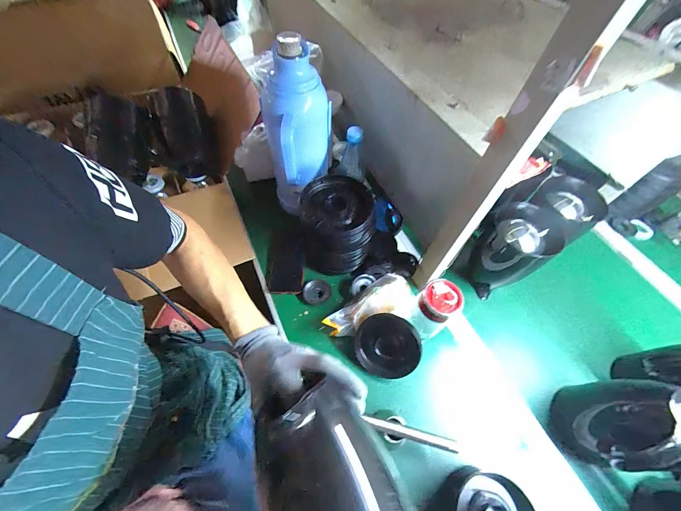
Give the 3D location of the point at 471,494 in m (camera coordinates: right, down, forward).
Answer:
(0.201, 0.366, 0.440)

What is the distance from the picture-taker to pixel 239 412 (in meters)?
0.466

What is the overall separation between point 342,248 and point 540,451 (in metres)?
0.511

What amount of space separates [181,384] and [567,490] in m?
0.644

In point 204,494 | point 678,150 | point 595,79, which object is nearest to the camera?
point 204,494

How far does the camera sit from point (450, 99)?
19.55 inches

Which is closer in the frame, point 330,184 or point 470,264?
point 330,184

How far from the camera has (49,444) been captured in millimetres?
201

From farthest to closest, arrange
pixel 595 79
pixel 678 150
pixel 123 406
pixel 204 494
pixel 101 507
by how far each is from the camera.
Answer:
pixel 678 150, pixel 595 79, pixel 204 494, pixel 101 507, pixel 123 406

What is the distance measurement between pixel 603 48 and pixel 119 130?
883mm

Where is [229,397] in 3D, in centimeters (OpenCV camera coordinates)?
(-18.3, 23.3, 47.2)

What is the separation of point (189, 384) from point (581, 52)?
2.011 ft

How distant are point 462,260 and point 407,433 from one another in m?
0.393

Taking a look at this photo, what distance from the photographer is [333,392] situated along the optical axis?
0.288 metres

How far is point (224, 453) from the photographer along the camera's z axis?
424 mm

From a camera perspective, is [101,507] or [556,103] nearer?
[556,103]

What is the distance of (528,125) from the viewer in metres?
0.318

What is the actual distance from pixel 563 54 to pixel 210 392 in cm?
60.5

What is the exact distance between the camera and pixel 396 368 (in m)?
0.531

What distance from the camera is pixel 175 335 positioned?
0.519 meters

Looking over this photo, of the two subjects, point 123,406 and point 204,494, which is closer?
point 123,406

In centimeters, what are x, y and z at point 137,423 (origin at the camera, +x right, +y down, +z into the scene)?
(-26.0, 21.4, 36.7)

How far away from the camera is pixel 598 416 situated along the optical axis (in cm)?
47.0
